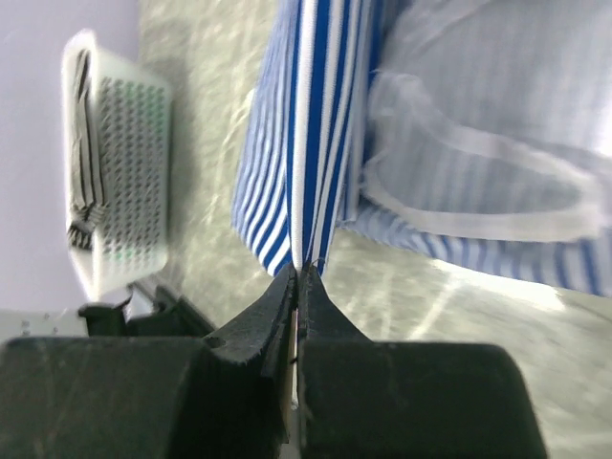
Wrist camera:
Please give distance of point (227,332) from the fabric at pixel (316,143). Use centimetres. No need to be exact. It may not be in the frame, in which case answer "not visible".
8 cm

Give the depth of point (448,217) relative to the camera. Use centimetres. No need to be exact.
21 cm

